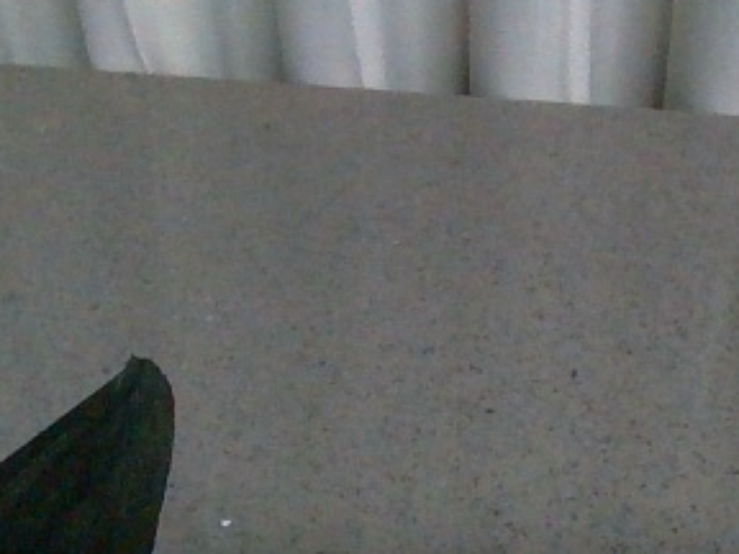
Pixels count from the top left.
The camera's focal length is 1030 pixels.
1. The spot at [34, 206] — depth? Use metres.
Estimated at 0.592 metres.
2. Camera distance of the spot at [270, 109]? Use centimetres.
I'd estimate 68.6 centimetres.
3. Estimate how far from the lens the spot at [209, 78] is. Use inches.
Somewhere near 28.6 inches.
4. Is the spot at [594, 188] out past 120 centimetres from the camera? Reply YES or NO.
NO
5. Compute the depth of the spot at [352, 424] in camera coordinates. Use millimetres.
About 432 millimetres from the camera.
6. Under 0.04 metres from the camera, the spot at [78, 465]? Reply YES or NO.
NO
